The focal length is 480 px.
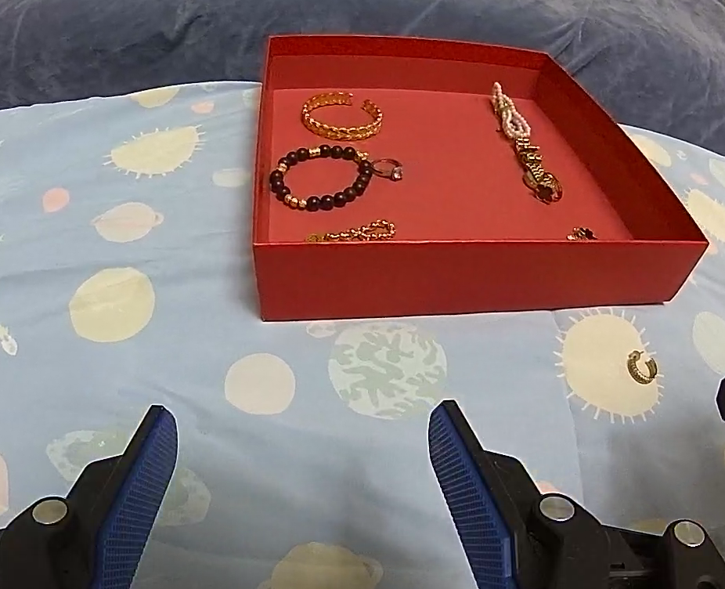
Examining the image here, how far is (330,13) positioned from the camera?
2.242 feet

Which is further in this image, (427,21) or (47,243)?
(427,21)

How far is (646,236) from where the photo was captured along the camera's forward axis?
0.27 m

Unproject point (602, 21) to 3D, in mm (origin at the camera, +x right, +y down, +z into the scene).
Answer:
(464, -501, 723)

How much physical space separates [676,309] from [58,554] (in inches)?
12.40

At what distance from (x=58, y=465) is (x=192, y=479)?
0.193 feet

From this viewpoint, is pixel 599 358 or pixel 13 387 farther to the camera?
pixel 599 358

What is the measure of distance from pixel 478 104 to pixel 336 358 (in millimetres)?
276

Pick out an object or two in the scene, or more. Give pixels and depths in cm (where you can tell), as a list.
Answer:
- red tray [465,281]: 21.5 cm
- dark bead bracelet [321,178]
- gold hoop earring [641,367]
- gold bangle [340,117]
- pearl-and-gold chain [526,143]

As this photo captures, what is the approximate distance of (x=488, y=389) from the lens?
0.21m

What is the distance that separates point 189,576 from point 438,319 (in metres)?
0.16

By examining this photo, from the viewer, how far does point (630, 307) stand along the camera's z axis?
0.25 metres

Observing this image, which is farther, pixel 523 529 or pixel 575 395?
pixel 575 395

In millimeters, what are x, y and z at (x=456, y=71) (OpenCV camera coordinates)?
(83, -186, 374)

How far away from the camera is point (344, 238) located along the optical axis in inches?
10.21

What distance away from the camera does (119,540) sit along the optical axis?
70 mm

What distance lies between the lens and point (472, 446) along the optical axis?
0.323 ft

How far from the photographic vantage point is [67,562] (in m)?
0.06
